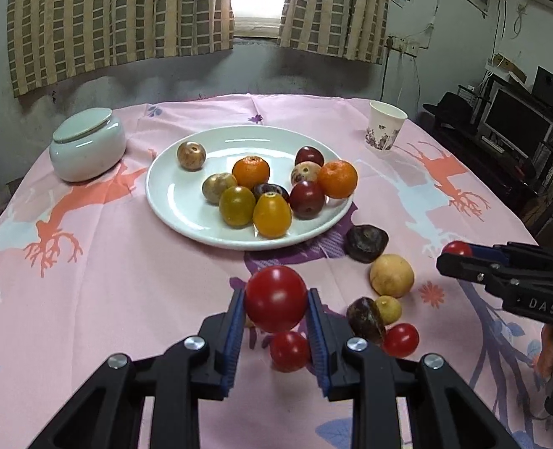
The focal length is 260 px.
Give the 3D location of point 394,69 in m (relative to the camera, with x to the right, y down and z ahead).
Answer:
(0.586, -0.770, 1.019)

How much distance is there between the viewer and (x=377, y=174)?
1.267 ft

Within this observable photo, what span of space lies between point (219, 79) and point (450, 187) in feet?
2.959

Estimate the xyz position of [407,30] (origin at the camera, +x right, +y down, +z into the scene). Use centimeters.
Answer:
(64.3, -95.8, 87.4)

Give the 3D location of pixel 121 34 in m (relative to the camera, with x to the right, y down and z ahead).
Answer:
(-0.498, -0.621, 0.550)

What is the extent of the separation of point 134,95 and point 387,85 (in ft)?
3.764

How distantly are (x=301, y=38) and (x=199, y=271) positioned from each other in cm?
92.8

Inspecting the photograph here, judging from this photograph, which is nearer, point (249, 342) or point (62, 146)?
point (249, 342)

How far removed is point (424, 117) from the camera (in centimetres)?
122.6

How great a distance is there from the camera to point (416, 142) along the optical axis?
48.9 cm

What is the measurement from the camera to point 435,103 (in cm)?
118.9

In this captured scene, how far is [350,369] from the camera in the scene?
6.7 cm

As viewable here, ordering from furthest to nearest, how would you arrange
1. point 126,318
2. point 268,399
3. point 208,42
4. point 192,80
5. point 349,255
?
1. point 192,80
2. point 208,42
3. point 349,255
4. point 126,318
5. point 268,399

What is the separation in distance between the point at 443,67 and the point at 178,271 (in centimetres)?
163.0

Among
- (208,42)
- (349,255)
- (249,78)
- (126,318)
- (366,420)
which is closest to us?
(366,420)

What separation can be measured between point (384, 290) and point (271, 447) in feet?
0.553

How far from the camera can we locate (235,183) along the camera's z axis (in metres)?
0.282

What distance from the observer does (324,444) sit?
0.134m

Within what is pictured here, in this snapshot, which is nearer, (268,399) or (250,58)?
(268,399)

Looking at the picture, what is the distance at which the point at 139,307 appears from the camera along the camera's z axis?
0.644 feet

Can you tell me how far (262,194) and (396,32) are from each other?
1.236 meters

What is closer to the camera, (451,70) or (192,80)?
(192,80)

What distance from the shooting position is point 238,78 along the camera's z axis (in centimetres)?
91.6
